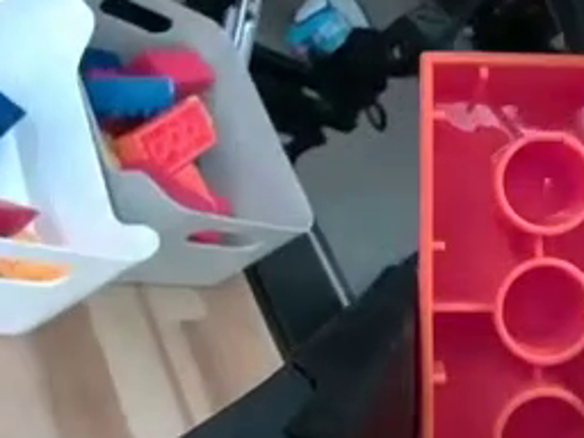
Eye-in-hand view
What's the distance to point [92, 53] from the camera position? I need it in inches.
22

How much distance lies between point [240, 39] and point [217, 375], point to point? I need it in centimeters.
26

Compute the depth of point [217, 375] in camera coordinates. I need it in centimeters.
49

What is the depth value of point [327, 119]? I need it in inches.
33

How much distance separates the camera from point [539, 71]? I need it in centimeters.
9

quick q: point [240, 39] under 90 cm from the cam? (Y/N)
Y

